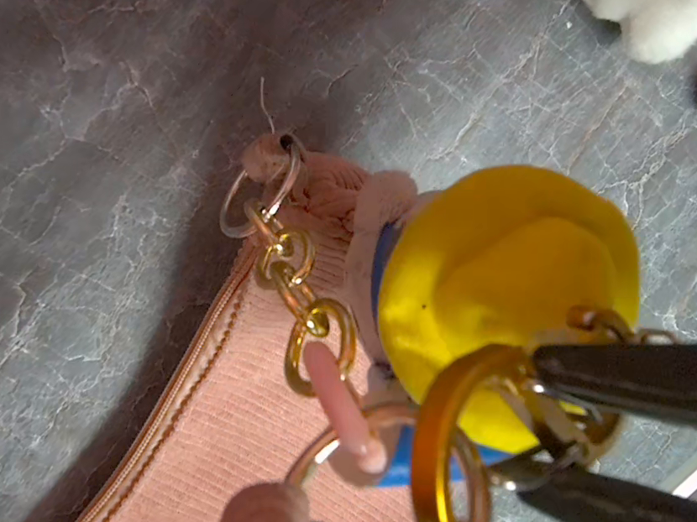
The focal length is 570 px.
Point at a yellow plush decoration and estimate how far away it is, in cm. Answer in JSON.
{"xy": [516, 248], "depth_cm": 11.3}
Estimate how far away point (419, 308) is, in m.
0.119
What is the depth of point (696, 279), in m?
0.289
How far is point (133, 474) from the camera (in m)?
0.223
